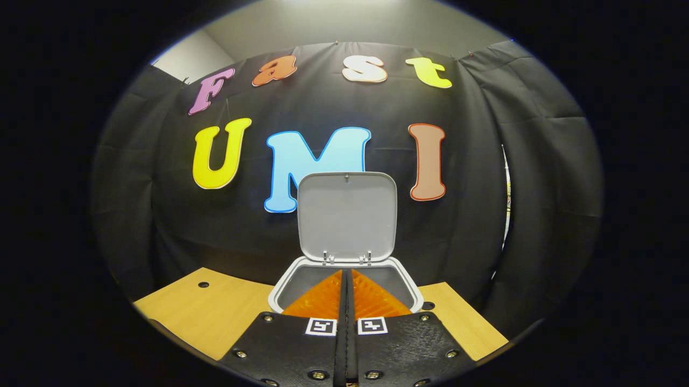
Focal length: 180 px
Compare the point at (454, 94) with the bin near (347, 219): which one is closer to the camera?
The bin near (347, 219)

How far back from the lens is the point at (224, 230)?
525 mm

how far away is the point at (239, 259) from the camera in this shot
544 mm

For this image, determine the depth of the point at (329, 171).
496 mm

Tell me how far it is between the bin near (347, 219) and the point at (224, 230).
527 mm

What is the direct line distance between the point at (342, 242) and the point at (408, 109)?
539 mm

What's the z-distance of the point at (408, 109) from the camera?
500 mm

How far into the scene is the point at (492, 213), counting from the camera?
484 mm

